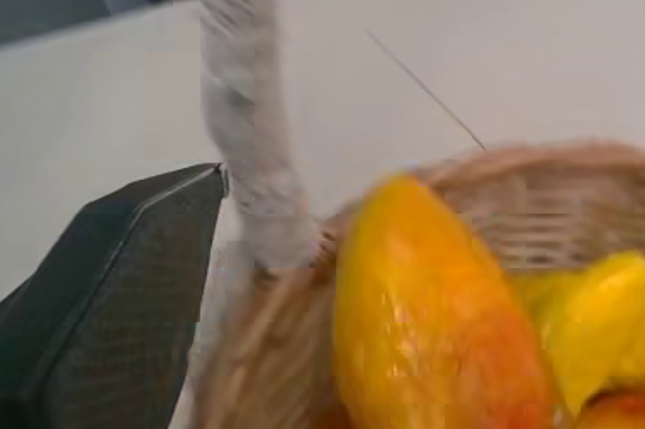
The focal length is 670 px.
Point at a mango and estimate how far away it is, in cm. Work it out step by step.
Location: (443, 378)
Endpoints: (344, 405), (538, 342)
Apparent size = √((538 − 344)² + (405 − 342)²) = 204 px
True size ≈ 4.5 cm
Depth = focal length × true size ÷ apparent size = 670 × 4.5 ÷ 204 = 14.8 cm
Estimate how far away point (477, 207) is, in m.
0.224
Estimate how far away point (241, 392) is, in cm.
16.4
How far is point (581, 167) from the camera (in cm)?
22.4
